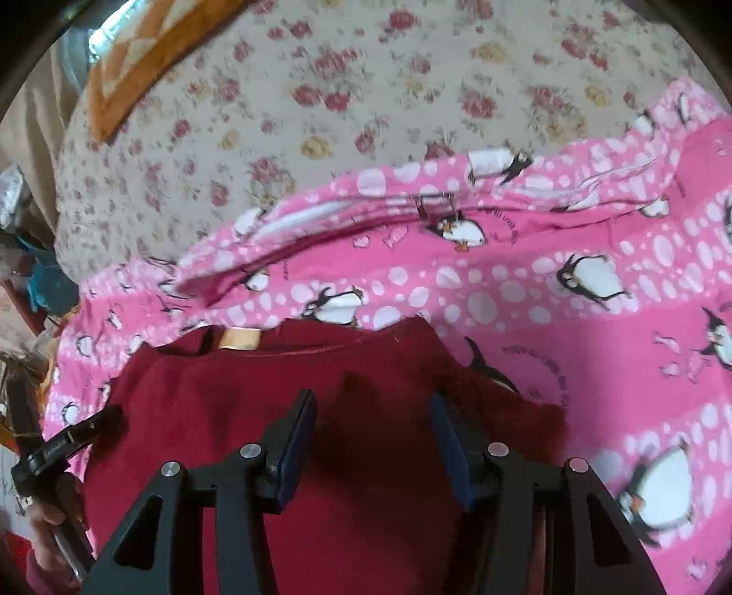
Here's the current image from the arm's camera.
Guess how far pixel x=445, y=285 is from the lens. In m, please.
It's roughly 0.180 m from the lens.
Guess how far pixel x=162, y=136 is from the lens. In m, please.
It's roughly 0.215 m from the lens.
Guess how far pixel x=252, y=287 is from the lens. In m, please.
It's roughly 0.257 m from the lens.
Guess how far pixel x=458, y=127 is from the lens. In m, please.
It's roughly 0.173 m from the lens.
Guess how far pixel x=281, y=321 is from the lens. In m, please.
It's roughly 0.216 m from the lens.
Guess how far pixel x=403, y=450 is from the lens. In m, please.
It's roughly 0.112 m from the lens.
